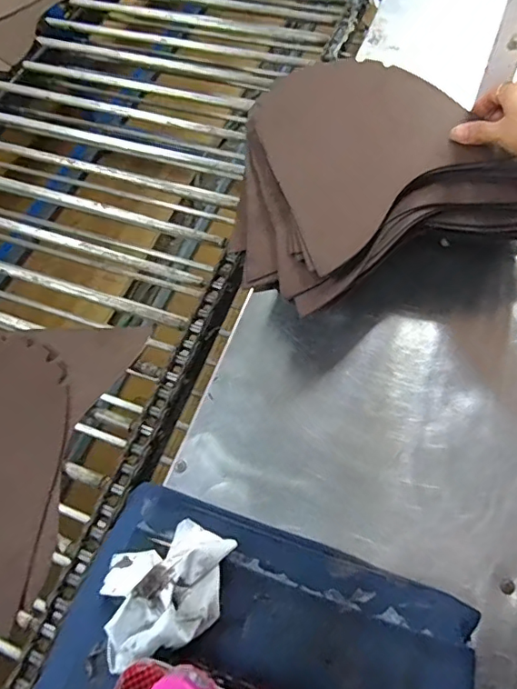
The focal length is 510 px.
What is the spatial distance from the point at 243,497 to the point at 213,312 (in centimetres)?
19.8

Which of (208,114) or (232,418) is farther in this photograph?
(208,114)

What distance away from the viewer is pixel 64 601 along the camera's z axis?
1.442ft

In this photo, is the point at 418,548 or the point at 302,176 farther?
the point at 302,176

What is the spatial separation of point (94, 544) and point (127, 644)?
0.114 m

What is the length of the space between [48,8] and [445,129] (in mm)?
736

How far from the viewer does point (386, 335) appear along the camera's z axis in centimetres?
50.2

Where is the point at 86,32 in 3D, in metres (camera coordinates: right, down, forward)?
(-0.284, -0.516, 0.815)

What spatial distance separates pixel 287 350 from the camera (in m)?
0.499

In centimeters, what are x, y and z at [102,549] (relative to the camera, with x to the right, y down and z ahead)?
(-13.1, 17.2, 44.7)

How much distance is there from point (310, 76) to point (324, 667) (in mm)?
548

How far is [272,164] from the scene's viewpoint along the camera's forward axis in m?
0.485

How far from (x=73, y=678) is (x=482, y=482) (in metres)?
0.348

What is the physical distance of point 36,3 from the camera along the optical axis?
33.17 inches

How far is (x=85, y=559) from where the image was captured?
0.448 meters

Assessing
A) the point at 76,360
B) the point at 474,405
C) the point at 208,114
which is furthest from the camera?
the point at 208,114

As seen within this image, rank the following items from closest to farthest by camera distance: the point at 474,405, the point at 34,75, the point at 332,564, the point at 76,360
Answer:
the point at 332,564
the point at 474,405
the point at 76,360
the point at 34,75

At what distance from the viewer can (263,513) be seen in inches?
17.10

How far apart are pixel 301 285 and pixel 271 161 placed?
0.138m

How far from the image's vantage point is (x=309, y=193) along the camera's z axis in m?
0.460

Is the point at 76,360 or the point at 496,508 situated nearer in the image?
the point at 496,508

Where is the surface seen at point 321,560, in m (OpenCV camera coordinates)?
(0.050, 0.169, 0.415)

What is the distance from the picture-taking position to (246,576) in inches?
16.24
